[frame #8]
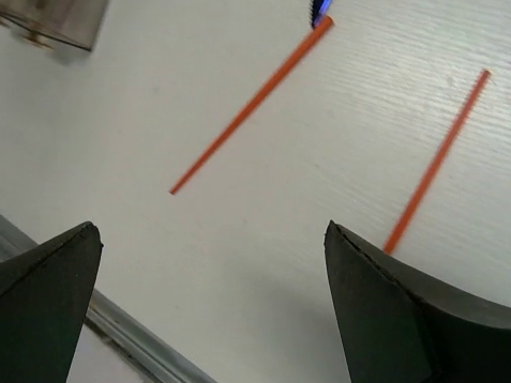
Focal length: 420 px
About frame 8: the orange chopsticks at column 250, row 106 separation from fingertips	0.197 meters
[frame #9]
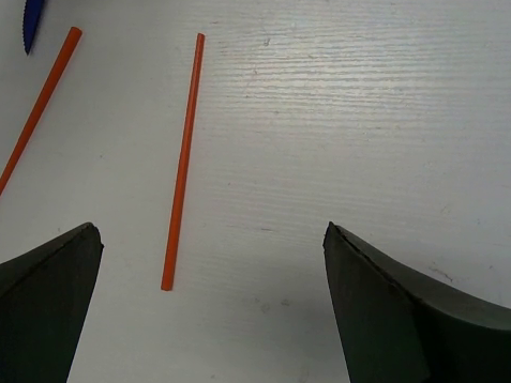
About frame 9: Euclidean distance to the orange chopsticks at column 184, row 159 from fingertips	0.160 meters
